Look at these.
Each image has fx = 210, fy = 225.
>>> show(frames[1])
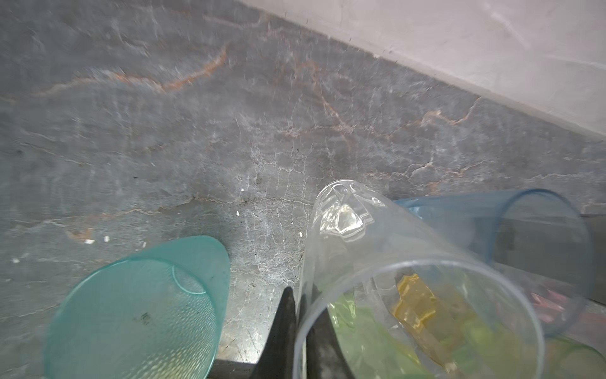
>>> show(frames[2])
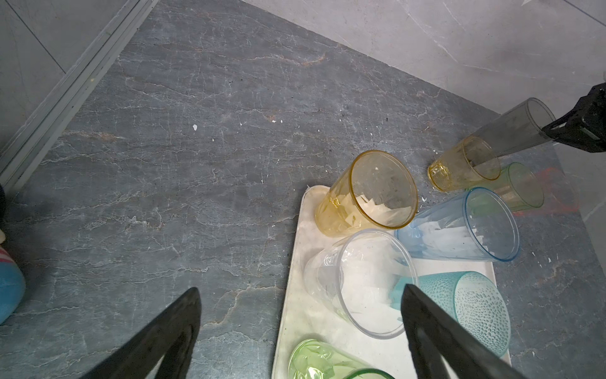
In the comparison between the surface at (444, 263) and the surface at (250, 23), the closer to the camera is the surface at (444, 263).
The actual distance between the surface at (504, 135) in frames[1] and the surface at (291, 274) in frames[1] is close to 34.3 centimeters.
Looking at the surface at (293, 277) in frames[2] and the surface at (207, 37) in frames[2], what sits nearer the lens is the surface at (293, 277) in frames[2].
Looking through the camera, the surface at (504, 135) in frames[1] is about 30.0 centimeters away.
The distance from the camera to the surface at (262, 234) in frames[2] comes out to 31.2 centimeters.
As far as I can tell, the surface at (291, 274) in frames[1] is 23.6 centimeters from the camera.
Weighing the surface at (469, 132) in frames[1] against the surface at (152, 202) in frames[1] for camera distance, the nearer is the surface at (152, 202) in frames[1].
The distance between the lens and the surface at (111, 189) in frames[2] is 27.8 centimeters.
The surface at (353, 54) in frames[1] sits 26.1 centimeters from the camera.
